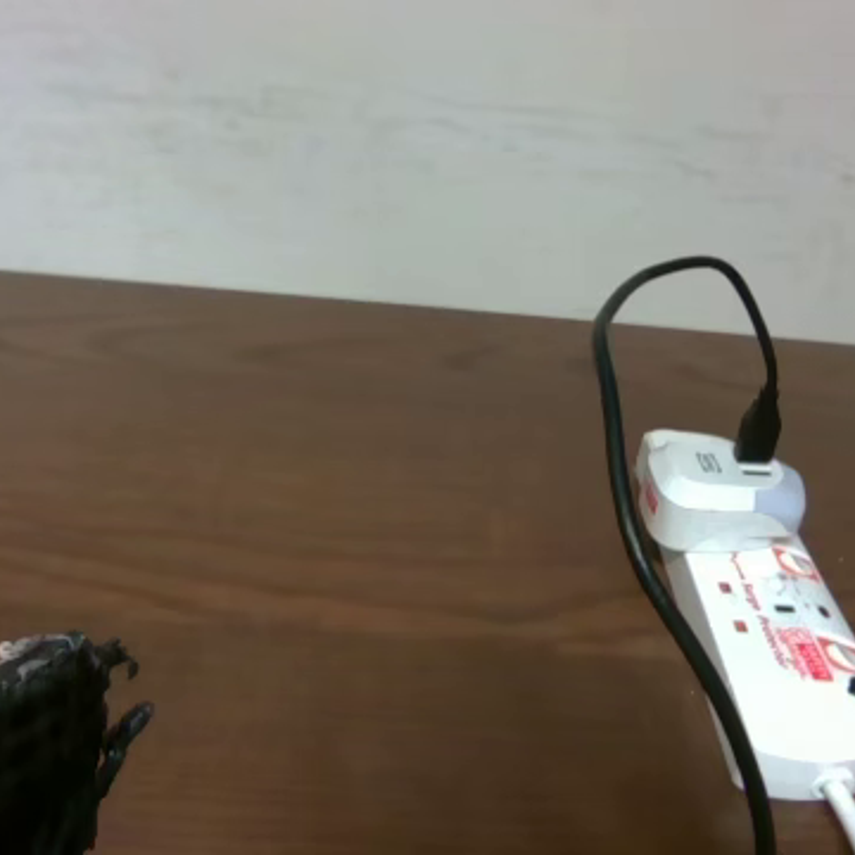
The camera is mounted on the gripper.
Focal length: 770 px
[request] Estimate the left/right move needed to align the gripper with the white adapter @ (723, 507). [millimeters] Digits only. Use signs: + is right.
[reply] +108
[request] Would moving the gripper 330 millimetres in its pointing direction leave it still before the white adapter @ (723, 507)? Return a boolean.
[reply] False
